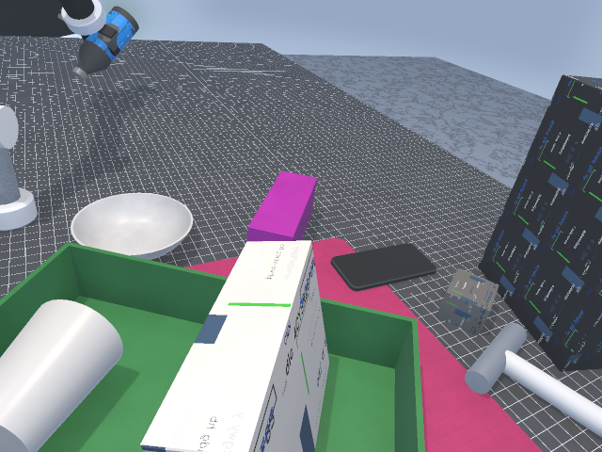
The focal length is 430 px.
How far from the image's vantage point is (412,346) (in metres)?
0.407

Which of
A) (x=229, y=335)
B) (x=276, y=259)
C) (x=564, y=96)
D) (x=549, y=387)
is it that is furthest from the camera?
(x=564, y=96)

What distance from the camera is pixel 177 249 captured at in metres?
0.604

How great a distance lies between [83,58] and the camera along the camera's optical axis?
3.092 feet

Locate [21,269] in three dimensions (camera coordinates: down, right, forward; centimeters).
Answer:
(5.4, -34.5, 53.2)

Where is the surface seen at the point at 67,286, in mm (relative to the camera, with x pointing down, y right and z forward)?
(67, -258, 476)

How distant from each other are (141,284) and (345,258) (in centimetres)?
28.0

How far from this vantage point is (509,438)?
0.420 m

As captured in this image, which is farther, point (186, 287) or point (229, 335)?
point (186, 287)

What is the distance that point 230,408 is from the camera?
236mm

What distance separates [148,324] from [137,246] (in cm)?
14.9

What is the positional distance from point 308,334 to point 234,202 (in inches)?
16.33

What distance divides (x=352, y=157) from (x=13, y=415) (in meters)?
0.771

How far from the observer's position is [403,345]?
1.476 feet

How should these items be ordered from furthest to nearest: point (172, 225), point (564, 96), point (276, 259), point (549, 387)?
1. point (172, 225)
2. point (564, 96)
3. point (549, 387)
4. point (276, 259)

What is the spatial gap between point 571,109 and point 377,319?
12.79 inches

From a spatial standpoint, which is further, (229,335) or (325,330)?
(325,330)

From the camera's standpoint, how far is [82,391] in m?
0.356

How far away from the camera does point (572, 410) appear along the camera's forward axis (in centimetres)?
43.7

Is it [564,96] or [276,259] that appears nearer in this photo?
[276,259]

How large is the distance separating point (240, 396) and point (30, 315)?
0.297m

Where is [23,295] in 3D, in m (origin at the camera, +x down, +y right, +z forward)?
(0.066, -0.264, 0.410)

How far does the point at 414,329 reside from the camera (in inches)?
16.65
